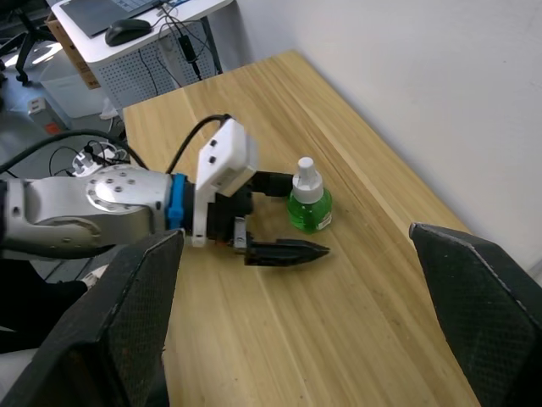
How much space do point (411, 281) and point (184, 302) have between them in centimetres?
19.1

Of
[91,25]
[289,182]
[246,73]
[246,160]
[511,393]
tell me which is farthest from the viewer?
[91,25]

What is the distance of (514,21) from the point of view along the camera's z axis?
0.694 ft

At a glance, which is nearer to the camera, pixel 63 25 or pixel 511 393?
pixel 511 393

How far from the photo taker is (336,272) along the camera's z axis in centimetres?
28.2

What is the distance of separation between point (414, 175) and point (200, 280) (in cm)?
23.4

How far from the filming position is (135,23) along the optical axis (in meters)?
0.779

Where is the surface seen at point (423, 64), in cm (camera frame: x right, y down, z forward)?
(14.1, -12.8, 30.5)

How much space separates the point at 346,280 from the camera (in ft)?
0.907

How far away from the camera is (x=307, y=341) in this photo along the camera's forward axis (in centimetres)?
25.1

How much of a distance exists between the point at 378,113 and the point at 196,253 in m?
0.275

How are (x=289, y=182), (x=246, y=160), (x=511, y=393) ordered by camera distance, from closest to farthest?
1. (x=511, y=393)
2. (x=246, y=160)
3. (x=289, y=182)

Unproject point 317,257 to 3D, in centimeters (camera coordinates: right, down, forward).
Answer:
(4.0, 4.8, 28.7)

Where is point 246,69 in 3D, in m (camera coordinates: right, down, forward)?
(-0.040, -0.208, 0.521)

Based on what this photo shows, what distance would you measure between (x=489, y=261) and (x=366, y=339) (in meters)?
0.199

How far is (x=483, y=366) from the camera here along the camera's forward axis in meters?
0.068

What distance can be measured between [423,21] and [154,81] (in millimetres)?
910

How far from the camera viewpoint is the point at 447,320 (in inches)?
3.25

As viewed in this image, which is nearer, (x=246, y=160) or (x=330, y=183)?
(x=246, y=160)

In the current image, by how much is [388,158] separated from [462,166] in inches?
2.88

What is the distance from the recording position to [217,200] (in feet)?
0.848

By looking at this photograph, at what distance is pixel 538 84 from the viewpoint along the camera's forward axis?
0.211 meters

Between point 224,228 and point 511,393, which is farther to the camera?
point 224,228
